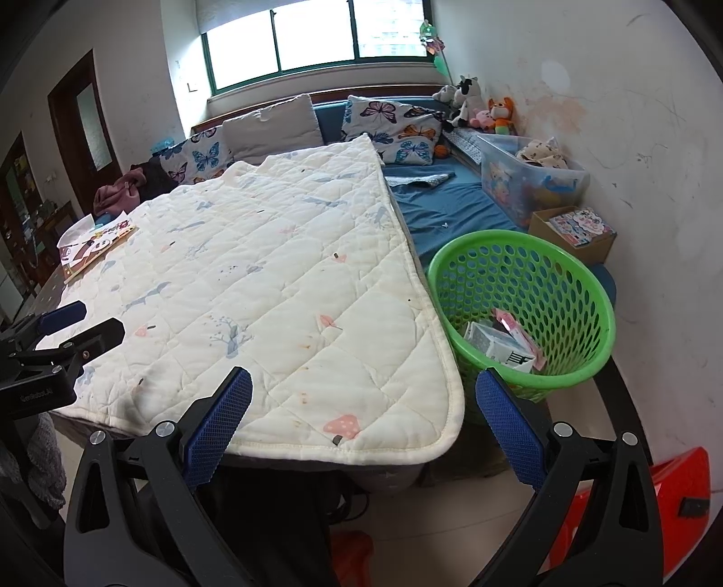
Q: distance from camera to the surface at (383, 104)?
[A] 138 cm
[B] 81 cm
A: [A] 138 cm
Q: Would you say the surface at (304, 225) sits under 16 cm away from the camera?
[A] Yes
[B] No
A: [B] No
Q: Find the distance between the surface at (293, 402) and the camera.
[A] 20 cm
[B] 53 cm
[C] 33 cm
A: [A] 20 cm
Q: farther from camera: the surface at (462, 105) or the surface at (586, 217)?
[A] the surface at (586, 217)
[B] the surface at (462, 105)
A: [B] the surface at (462, 105)
